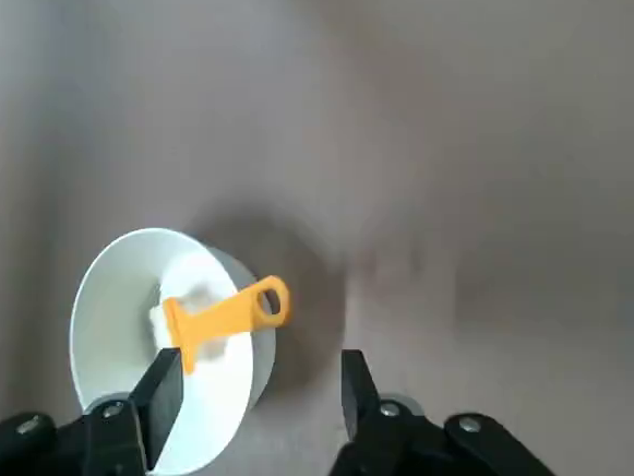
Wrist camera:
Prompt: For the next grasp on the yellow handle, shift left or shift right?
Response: Left

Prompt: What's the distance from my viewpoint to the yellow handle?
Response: 178mm

